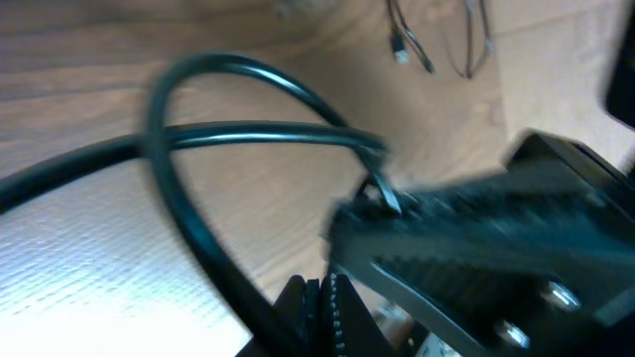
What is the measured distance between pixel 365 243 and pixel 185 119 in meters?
0.187

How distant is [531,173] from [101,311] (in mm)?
244

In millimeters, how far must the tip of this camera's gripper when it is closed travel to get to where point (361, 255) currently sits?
17

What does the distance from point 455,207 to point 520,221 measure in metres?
0.017

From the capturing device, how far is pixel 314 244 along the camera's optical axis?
32.3 cm

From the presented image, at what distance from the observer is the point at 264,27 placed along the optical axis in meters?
0.275

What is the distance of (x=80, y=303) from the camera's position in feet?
0.631

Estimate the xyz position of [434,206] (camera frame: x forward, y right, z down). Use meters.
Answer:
(0.099, 0.035, 0.009)

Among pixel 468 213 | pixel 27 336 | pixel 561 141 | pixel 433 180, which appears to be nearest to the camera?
pixel 468 213

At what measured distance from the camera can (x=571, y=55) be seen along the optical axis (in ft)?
1.924

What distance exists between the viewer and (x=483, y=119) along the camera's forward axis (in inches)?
24.35

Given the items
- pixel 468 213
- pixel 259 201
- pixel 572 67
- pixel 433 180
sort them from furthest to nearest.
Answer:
pixel 572 67 > pixel 433 180 > pixel 259 201 > pixel 468 213

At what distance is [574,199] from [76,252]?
0.802 ft

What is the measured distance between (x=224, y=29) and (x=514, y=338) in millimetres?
262

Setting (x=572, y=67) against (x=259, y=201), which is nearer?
(x=259, y=201)

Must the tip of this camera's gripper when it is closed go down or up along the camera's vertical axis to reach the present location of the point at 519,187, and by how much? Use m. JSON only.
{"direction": "up", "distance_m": 0.031}

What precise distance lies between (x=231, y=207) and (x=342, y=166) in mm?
135

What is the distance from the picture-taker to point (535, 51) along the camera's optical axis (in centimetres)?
61.8

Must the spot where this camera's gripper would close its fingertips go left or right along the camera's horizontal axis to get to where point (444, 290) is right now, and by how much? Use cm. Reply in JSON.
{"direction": "right", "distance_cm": 4.0}

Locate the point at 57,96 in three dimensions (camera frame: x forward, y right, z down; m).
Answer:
(0.182, -0.150, -0.047)

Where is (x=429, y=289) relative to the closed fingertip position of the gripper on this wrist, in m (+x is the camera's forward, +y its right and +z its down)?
(0.007, 0.036, 0.001)

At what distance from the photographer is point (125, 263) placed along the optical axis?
8.20 inches

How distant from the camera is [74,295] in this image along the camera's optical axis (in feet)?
0.624

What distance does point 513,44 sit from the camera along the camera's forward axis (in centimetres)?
63.6

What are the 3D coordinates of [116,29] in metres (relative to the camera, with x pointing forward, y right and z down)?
(0.201, -0.128, -0.094)

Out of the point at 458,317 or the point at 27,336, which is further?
the point at 27,336

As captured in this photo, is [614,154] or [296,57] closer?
[296,57]
